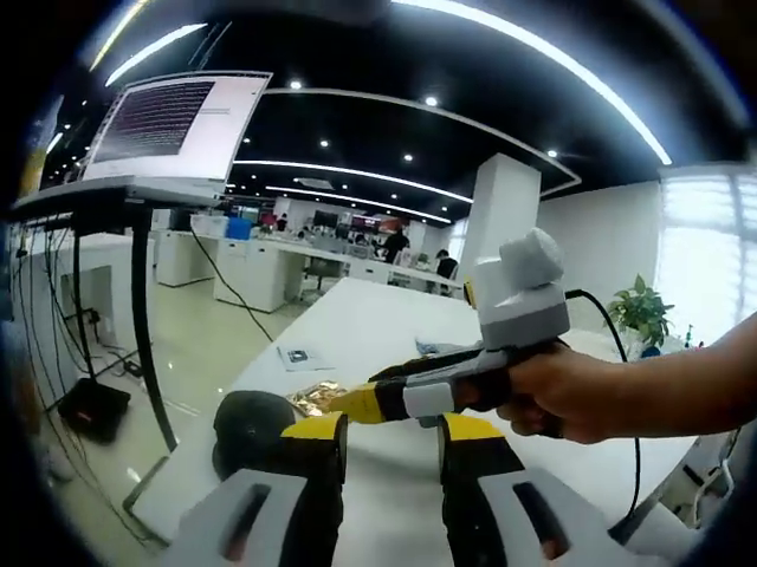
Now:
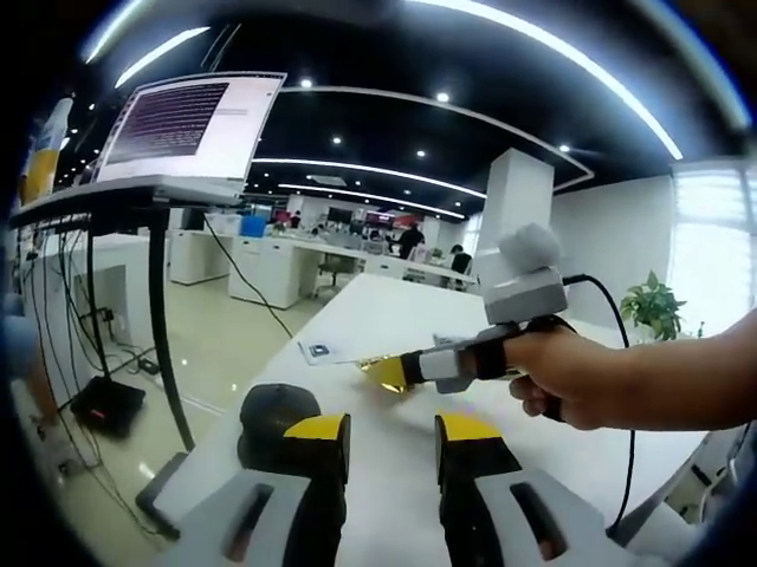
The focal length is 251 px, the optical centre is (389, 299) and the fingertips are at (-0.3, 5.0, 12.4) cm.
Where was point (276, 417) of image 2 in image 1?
[249, 425]
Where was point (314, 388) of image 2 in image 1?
[290, 395]
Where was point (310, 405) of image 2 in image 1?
[285, 413]
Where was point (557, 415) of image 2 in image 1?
[556, 433]
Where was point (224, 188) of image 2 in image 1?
[202, 189]
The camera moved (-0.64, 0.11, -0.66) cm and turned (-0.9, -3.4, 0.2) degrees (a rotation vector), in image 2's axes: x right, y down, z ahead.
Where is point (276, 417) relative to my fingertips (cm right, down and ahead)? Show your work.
In image 1: (249, 425)
Lens distortion: too large to triangulate
Depth: about 13.0 cm
Right of the camera: about -6.9 cm
Down from the camera: about 7.3 cm
From the fingertips = (right, down, depth) - fingertips = (-6.9, 7.3, 13.0) - (-0.3, 5.0, 12.4) = (-6.6, 2.3, 0.6) cm
Between the fingers? no
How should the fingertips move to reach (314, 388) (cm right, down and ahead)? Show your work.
In image 1: (290, 395)
Lens distortion: too large to triangulate
Depth: about 21.8 cm
Right of the camera: about -7.1 cm
Down from the camera: about 8.4 cm
From the fingertips = (right, down, depth) - fingertips = (-7.1, 8.4, 21.8) - (-0.3, 5.0, 12.4) = (-6.8, 3.4, 9.4) cm
Between the fingers? no
